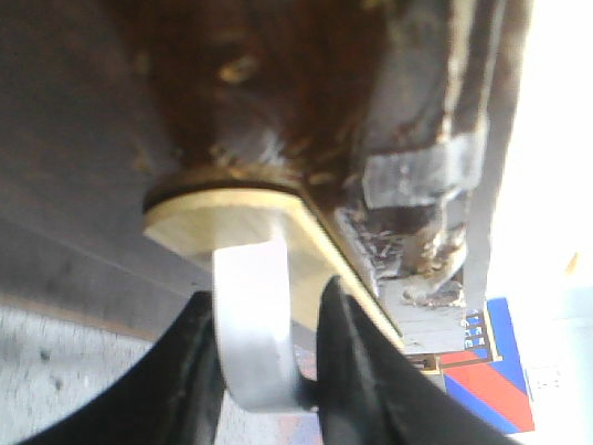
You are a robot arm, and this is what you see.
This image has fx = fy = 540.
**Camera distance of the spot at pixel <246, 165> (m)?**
~0.087 metres

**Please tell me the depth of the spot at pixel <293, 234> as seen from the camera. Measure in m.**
~0.106 metres

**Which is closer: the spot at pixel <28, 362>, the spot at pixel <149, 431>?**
the spot at pixel <149, 431>

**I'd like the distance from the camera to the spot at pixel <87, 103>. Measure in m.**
~0.070 metres

